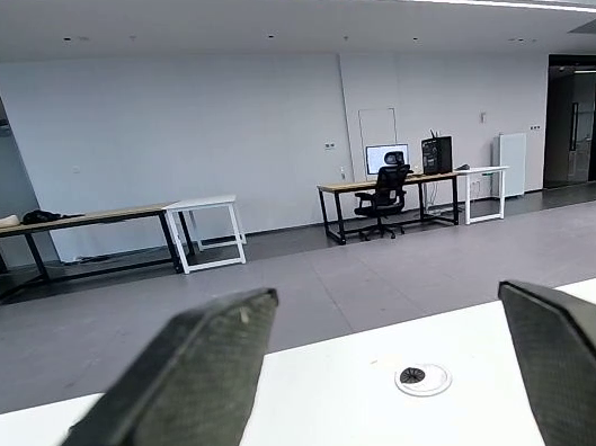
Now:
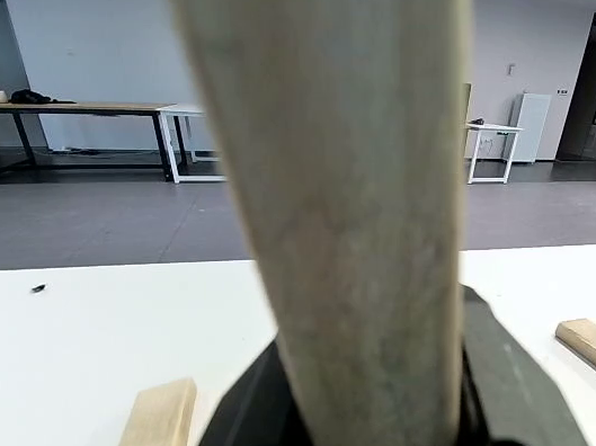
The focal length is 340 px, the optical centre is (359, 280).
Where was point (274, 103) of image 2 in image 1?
moved
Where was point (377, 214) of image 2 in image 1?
moved
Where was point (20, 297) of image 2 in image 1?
out of view
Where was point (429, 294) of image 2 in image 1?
moved
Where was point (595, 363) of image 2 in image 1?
out of view
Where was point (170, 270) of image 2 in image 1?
hidden
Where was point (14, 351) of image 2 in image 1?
out of view
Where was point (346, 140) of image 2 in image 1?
moved
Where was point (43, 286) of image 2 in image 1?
hidden
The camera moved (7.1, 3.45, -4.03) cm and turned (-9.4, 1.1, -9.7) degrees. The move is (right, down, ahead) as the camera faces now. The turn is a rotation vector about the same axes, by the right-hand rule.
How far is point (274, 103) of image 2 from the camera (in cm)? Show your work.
Match in image 1: it moved, so can't triangulate
Depth by eye ≈ 4.3 cm
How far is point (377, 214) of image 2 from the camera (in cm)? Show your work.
Match in image 1: it moved, so can't triangulate
Depth by eye ≈ 4.9 cm
